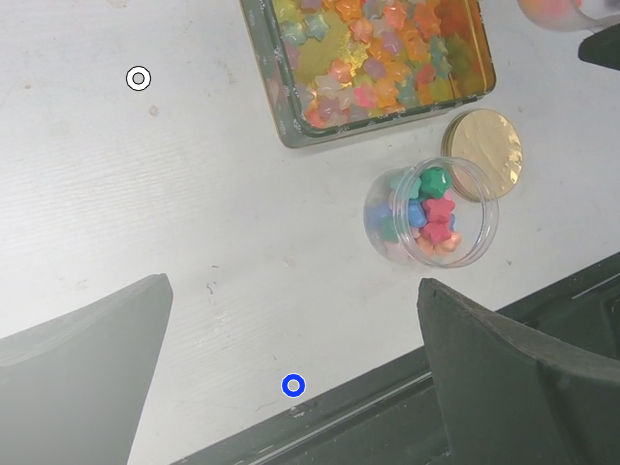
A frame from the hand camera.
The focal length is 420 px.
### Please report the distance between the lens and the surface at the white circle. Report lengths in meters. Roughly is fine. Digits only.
0.29

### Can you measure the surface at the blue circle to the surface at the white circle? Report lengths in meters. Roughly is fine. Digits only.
0.25

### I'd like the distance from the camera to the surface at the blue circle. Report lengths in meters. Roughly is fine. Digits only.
0.32

